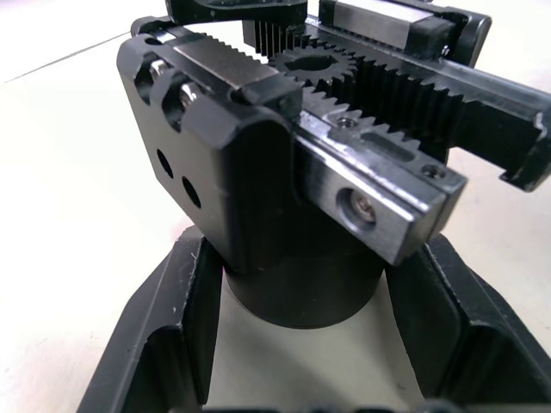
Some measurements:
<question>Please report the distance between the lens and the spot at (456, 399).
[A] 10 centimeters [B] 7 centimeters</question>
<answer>B</answer>
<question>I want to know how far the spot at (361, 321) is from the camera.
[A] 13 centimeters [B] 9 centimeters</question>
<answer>B</answer>
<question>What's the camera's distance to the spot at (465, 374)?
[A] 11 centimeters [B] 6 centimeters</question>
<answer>B</answer>
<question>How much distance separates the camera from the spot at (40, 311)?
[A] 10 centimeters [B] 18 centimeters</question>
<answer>A</answer>
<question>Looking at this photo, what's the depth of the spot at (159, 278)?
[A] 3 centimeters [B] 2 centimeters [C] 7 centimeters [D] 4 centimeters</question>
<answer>C</answer>
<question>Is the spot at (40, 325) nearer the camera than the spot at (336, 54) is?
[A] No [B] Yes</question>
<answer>A</answer>
